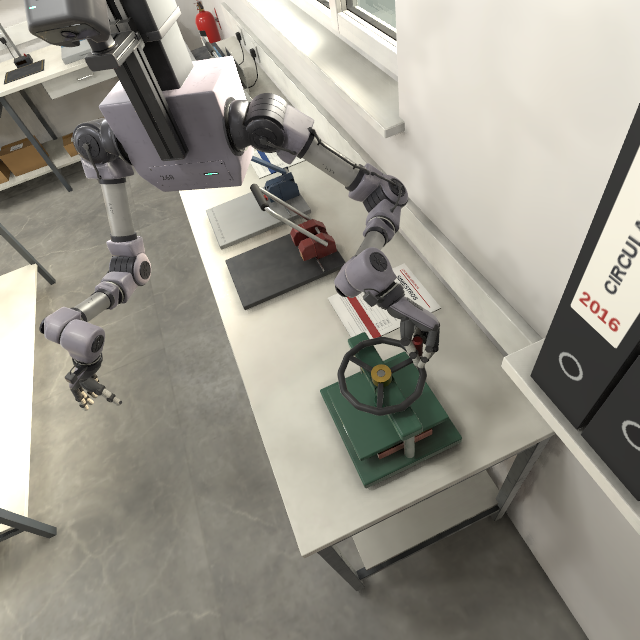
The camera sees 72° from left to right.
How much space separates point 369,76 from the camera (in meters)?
1.34

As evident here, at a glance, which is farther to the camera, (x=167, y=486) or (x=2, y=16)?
(x=2, y=16)

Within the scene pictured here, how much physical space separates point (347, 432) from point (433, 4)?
911 mm

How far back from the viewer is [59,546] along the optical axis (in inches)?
76.50

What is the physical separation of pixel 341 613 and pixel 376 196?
4.851 ft

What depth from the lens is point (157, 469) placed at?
208.0 centimetres

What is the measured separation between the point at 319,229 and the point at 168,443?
1.35 meters

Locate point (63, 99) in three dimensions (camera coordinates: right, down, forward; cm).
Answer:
(-224.1, -192.7, 383.0)

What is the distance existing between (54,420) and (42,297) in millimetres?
1047

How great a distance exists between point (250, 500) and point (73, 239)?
2539 millimetres

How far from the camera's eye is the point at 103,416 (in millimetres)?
2316

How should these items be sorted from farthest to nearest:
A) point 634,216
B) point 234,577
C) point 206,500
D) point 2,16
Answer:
point 2,16, point 206,500, point 234,577, point 634,216

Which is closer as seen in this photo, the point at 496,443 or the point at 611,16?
the point at 611,16

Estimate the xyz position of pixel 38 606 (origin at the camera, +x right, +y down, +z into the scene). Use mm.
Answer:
(-1162, 1182, 1809)

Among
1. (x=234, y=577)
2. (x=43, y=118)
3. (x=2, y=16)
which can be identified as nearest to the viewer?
(x=234, y=577)

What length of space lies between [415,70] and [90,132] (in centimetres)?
78.2

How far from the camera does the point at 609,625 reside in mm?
1255

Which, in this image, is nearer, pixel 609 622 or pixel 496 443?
pixel 496 443

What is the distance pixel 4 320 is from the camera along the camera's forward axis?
2.61 metres

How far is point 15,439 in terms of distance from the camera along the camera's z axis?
2085 millimetres

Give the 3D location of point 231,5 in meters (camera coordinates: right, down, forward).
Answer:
(-0.531, -1.888, 2.631)

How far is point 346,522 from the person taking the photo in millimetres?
997

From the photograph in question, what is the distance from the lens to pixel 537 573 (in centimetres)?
157.6
